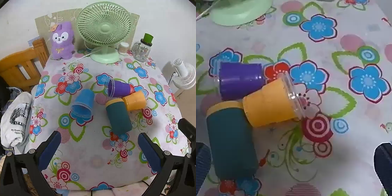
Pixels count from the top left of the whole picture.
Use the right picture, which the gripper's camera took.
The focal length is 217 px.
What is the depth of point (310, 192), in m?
0.288
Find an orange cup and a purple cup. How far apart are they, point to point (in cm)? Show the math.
Orange cup: pixel (271, 105), depth ≈ 31.0 cm
Purple cup: pixel (241, 81), depth ≈ 34.4 cm
Offset in the image plane ≈ 6.3 cm
Depth offset = 34.4 - 31.0 = 3.4 cm
Total distance = sqrt(offset in the image plane^2 + depth offset^2) = sqrt(6.3^2 + 3.4^2) = 7.2 cm
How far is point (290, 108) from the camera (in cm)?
30.8
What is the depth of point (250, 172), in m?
0.288
